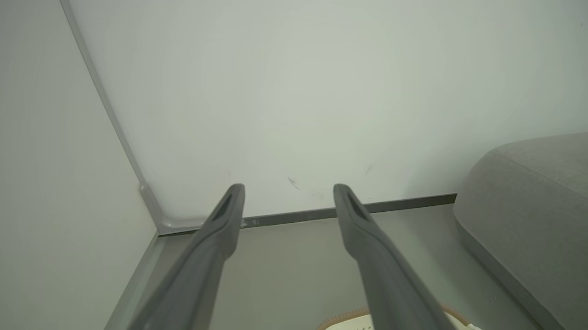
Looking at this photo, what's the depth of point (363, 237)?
7.8 centimeters.
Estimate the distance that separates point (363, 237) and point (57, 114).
74.2 centimeters.
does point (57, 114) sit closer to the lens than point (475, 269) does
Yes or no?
Yes.
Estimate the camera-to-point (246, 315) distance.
60.1 centimeters.
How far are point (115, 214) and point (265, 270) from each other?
47.4 centimeters.
